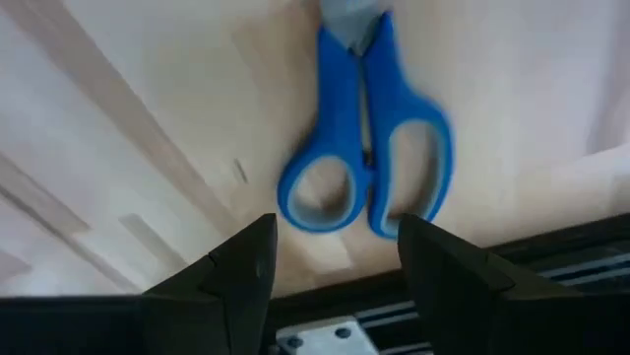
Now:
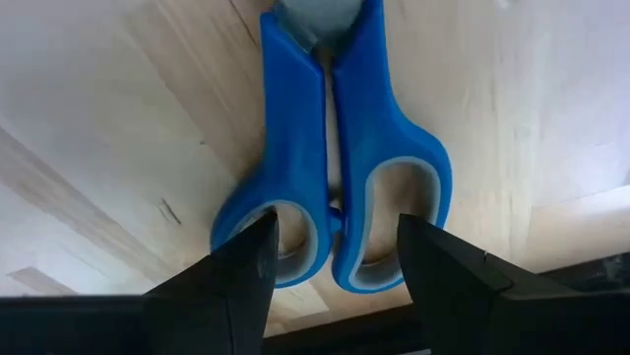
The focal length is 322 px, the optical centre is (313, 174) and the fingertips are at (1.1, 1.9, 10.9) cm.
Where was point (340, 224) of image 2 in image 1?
[372, 177]
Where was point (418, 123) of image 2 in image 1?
[425, 96]
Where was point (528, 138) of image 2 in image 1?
[506, 111]
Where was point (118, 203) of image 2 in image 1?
[205, 163]
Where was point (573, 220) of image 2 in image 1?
[555, 183]
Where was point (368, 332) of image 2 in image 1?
[388, 285]
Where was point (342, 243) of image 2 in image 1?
[374, 194]
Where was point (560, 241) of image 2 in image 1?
[547, 203]
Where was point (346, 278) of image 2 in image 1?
[379, 225]
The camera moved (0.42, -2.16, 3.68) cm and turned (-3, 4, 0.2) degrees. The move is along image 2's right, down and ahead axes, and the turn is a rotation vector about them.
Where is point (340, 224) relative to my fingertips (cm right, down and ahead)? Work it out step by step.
In image 1: (372, 177)
Lens distortion: small
Corrected for the turn = (372, 177) rotated by (3, -4, -0.2) degrees = (349, 160)
Shift in y = 160 - 224 = -64 px
Pixels from centre = 160 - 174 = -14 px
Depth = (focal length * move down - pixels from centre * move ahead) / shift = (322 * (-2.16) - (-14) * 3.68) / (-64) = (-695.52 - (-51.52)) / (-64) = -644 / (-64) = 10.1 cm
Right of the camera = (x - centre x) * depth / focal length = (340 - 313) * 10.1 / 322 = 0.8 cm
Down from the camera = (y - centre y) * depth / focal length = (224 - 174) * 10.1 / 322 = 1.6 cm
From the fingertips = (right, down, depth) - fingertips = (0.8, 1.6, 10.1) - (1.1, 1.9, 10.9) = (-0.3, -0.3, -0.8) cm
Would closing now pinch that exact spot? yes
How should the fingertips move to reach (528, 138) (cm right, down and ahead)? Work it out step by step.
In image 1: (506, 111)
Lens distortion: small
Corrected for the turn = (506, 111) rotated by (3, -4, -0.2) degrees = (478, 95)
Shift in x = 478 - 528 = -50 px
Pixels from centre = 478 - 313 = 165 px
Depth = (focal length * move right - pixels from centre * move ahead) / shift = (322 * 0.42 - 165 * 3.68) / (-50) = (135.24 - 607.2) / (-50) = -471.96 / (-50) = 9.4 cm
Right of the camera = (x - centre x) * depth / focal length = (528 - 313) * 9.4 / 322 = 6.3 cm
Down from the camera = (y - centre y) * depth / focal length = (138 - 174) * 9.4 / 322 = -1.1 cm
From the fingertips = (right, down, depth) - fingertips = (6.3, -1.1, 9.4) - (1.1, 1.9, 10.9) = (5.2, -3.0, -1.5) cm
Would closing now pinch that exact spot? no
